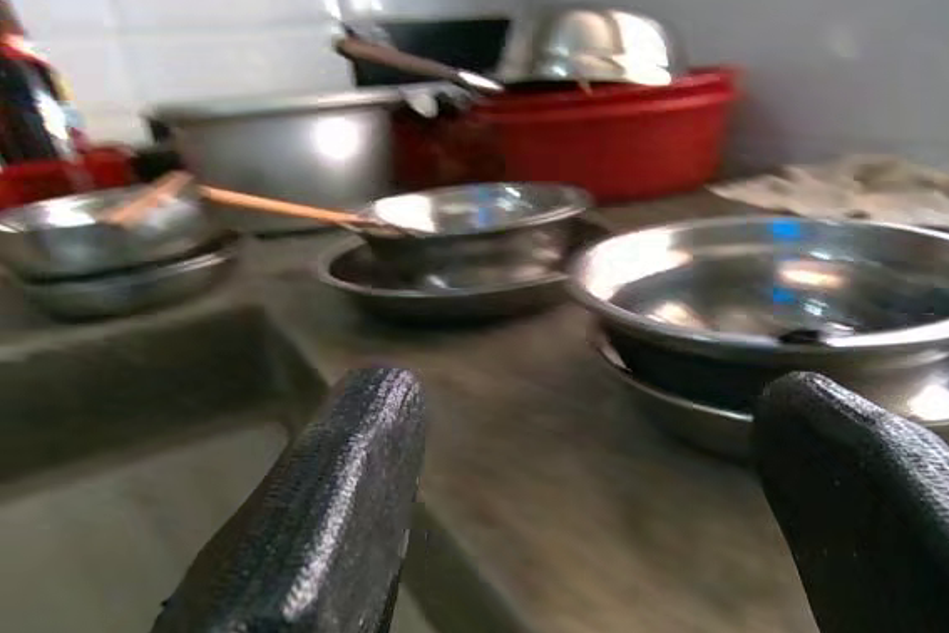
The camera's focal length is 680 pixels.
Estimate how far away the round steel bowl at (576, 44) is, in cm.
66.4
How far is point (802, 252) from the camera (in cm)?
31.0
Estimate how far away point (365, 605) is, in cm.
6.8
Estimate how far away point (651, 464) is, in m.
0.230
